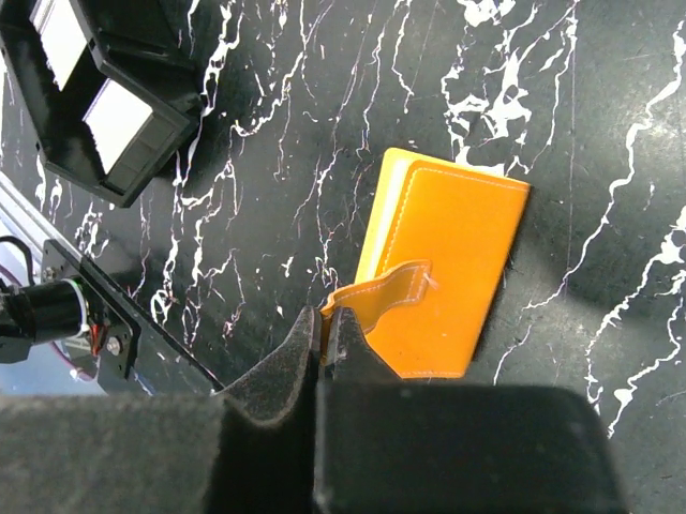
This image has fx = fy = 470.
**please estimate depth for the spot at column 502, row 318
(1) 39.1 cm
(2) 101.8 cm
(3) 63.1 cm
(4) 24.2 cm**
4

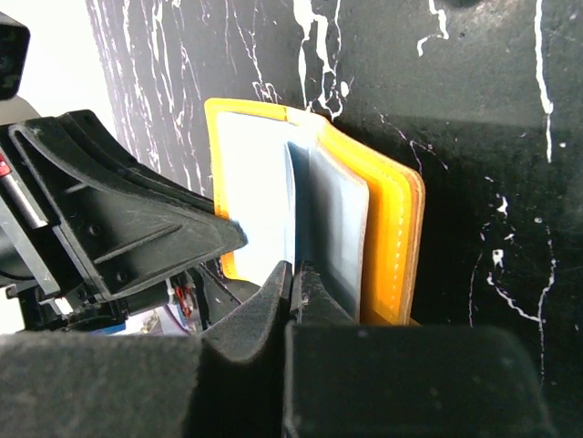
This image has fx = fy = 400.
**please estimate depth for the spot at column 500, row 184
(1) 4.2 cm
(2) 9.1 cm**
2

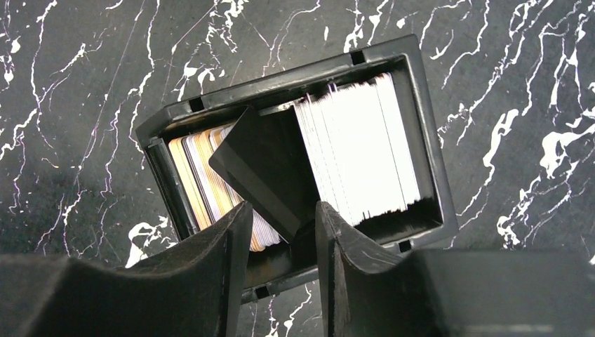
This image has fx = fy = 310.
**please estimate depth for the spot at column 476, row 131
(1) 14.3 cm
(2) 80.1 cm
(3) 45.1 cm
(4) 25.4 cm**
4

